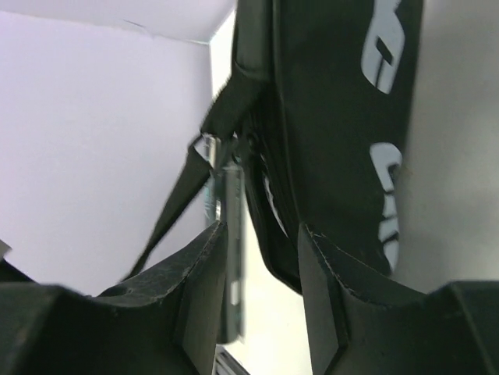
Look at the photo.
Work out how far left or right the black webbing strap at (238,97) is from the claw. 1.2 centimetres to the left, approximately.
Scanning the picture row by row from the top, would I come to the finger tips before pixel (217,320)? Yes.
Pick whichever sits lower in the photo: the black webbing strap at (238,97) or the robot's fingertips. The robot's fingertips are lower in the photo.
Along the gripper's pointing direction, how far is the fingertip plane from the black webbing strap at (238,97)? Approximately 5.9 centimetres.
